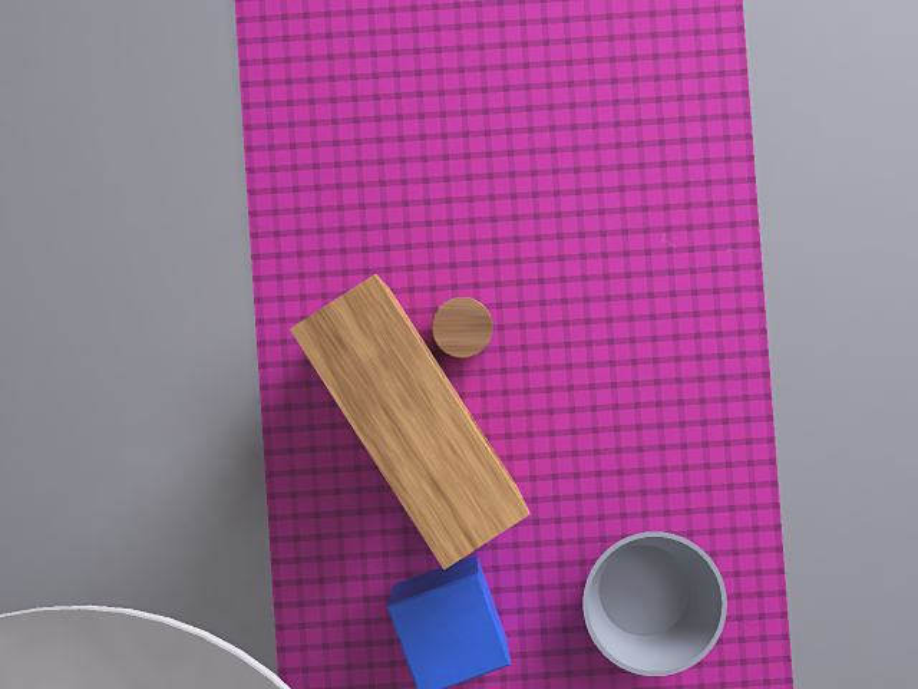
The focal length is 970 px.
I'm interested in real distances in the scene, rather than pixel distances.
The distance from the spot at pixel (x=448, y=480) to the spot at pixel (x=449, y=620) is 77 mm.
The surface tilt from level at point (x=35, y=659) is 43 deg.
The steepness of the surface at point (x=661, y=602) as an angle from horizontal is 0 deg.
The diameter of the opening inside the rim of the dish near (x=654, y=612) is 62 mm.
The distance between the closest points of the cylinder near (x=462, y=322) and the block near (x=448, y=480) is 5 mm.
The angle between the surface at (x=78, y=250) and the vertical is 90 deg.
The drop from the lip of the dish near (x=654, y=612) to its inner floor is 26 mm.
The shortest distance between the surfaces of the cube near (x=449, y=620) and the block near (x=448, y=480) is 14 mm.
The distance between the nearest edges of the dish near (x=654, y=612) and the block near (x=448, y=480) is 45 mm.
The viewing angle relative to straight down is 1 deg.
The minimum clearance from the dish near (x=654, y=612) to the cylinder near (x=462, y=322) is 108 mm.
